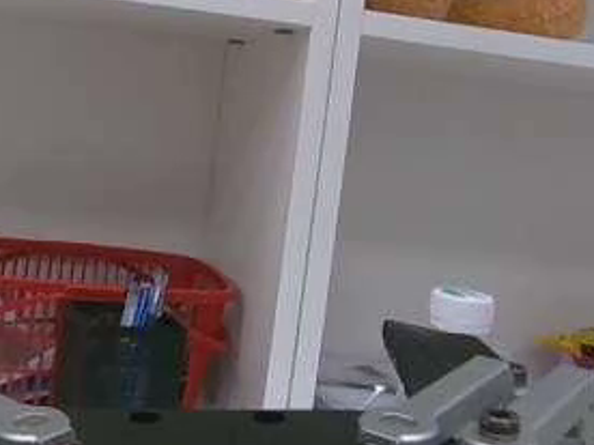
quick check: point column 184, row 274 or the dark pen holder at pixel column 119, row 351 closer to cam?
Should be the dark pen holder at pixel column 119, row 351.
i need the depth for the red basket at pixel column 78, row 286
The red basket at pixel column 78, row 286 sits about 62.2 cm away.
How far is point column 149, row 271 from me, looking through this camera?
About 82.5 cm from the camera.
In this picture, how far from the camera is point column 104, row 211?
Close to 81.3 cm.
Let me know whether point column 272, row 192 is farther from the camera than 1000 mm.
no
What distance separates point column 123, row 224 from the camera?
It's 82.2 cm away.
